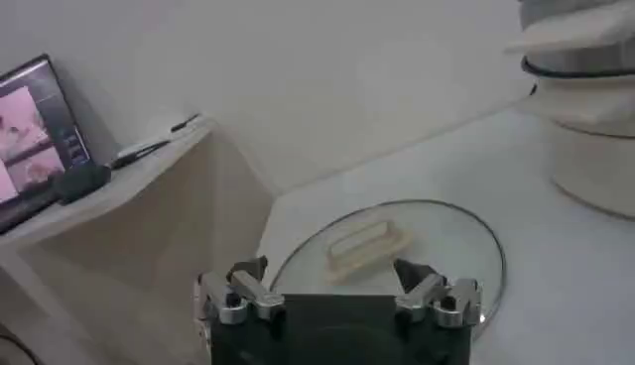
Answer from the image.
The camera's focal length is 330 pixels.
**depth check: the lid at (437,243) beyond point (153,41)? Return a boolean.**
false

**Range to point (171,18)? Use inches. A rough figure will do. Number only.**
23

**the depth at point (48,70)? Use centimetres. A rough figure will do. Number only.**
61

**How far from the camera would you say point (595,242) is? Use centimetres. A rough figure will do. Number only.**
30

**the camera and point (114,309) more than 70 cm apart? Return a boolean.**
true

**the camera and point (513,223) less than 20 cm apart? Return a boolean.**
false

